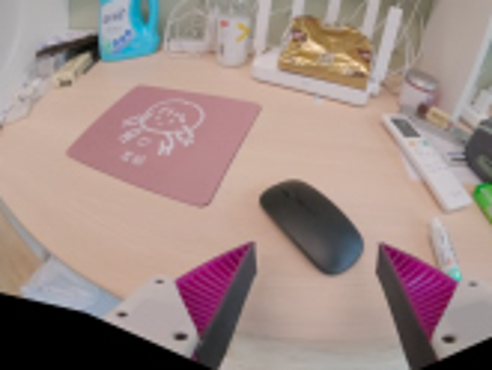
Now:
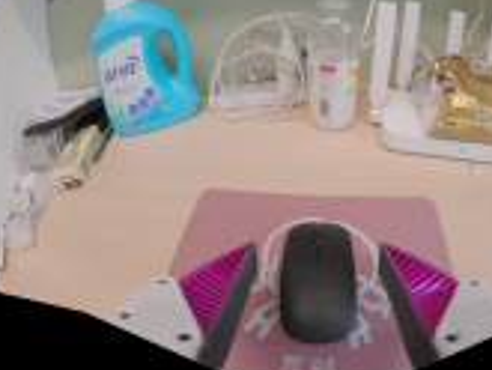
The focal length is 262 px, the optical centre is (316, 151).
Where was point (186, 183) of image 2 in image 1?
[129, 83]
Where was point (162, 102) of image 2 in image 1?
[134, 41]
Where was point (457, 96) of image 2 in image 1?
[305, 44]
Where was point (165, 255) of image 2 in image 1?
[102, 110]
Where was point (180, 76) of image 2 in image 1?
[149, 25]
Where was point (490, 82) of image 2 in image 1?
[335, 35]
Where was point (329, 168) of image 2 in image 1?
[209, 83]
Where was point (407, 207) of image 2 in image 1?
[240, 105]
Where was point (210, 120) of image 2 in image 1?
[160, 57]
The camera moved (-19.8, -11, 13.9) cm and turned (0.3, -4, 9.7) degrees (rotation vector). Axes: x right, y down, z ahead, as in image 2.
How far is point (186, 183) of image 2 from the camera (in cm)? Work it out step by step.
Same point in image 1: (129, 83)
Lens distortion: too large to triangulate
Estimated depth ≈ 29.2 cm
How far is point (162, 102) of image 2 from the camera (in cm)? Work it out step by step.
Same point in image 1: (134, 41)
Lens distortion: too large to triangulate
Estimated depth ≈ 36.9 cm
